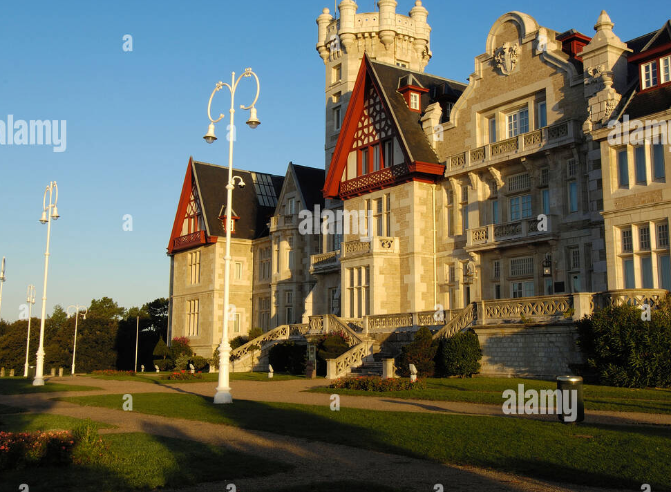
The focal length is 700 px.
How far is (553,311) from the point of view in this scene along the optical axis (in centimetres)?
2620

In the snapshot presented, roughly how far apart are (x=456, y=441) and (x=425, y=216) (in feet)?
86.2

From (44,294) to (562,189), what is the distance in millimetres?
26387

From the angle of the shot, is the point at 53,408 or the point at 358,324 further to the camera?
the point at 358,324

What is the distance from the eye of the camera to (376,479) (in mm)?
9828

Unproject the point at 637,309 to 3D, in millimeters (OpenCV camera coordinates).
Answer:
(9925, 2080, 22952)

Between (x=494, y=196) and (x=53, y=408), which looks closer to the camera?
(x=53, y=408)

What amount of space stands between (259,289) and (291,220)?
7.53 m

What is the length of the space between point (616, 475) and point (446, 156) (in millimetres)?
29964

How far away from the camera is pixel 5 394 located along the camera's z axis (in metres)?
28.1

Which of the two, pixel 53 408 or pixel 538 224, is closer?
pixel 53 408

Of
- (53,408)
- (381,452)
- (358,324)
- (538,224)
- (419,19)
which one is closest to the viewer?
(381,452)

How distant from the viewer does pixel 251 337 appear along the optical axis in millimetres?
51723

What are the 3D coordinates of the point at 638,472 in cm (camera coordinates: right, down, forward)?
(429, 320, 984)

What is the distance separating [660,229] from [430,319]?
11.3 m

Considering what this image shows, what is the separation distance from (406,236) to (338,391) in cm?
1489

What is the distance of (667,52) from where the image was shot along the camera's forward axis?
27.6m

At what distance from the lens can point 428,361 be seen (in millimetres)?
29291

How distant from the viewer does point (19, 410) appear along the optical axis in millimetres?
20702

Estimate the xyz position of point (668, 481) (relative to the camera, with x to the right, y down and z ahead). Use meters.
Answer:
(4.42, 3.12, 9.23)

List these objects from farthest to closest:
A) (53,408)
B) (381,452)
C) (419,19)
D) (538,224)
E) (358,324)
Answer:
(419,19), (358,324), (538,224), (53,408), (381,452)

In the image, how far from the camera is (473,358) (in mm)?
28465

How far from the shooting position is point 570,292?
31.1 metres
